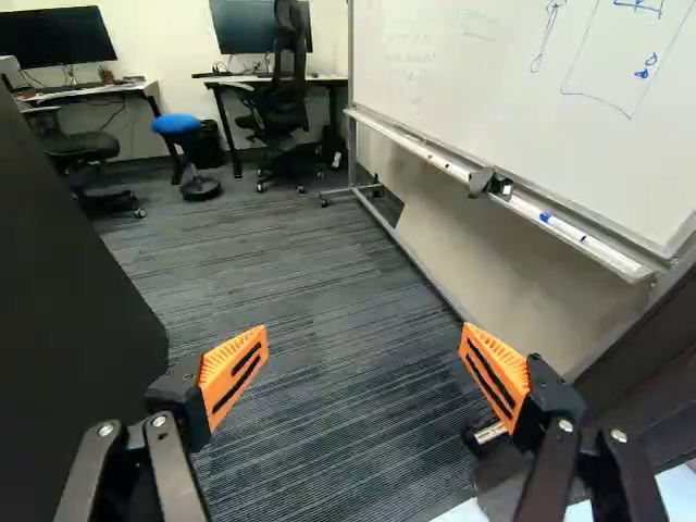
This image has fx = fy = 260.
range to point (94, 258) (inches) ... 29.0
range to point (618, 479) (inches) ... 3.3
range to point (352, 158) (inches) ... 78.4
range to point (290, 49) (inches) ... 69.8
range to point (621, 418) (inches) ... 14.0
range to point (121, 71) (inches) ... 86.3
